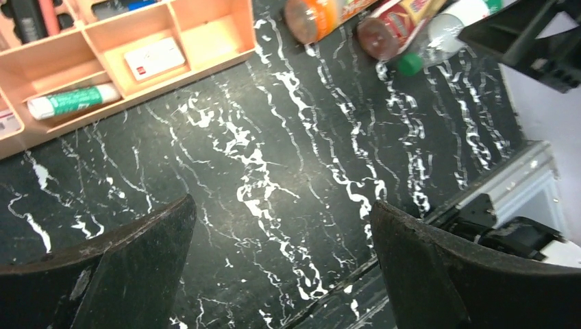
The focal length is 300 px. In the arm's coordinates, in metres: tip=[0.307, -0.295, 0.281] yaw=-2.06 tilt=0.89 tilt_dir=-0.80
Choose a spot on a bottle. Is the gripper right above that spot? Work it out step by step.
Bottle: pixel (436, 44)
Going straight down, the gripper lands at: (215, 173)
Gap right in the image ≈ 0.321 m
Gap up in the image ≈ 0.191 m
Image right, in the arm's axes = (cos(yaw), sin(yaw)) = (cos(-2.06), sin(-2.06)) = (-0.470, -0.883)
Image up, in the arm's axes = (-sin(yaw), cos(yaw)) = (0.883, -0.470)
Move = gap right × image right + gap up × image up = 0.321 × (-0.470, -0.883) + 0.191 × (0.883, -0.470) = (0.018, -0.373) m
Target = tip + move = (0.307, -0.295) + (0.018, -0.373) = (0.325, -0.668) m
Length of the move = √(0.018² + (-0.373)²) = 0.373 m
Lined up (within 0.02 m)? 0.373 ≥ 0.02, so no
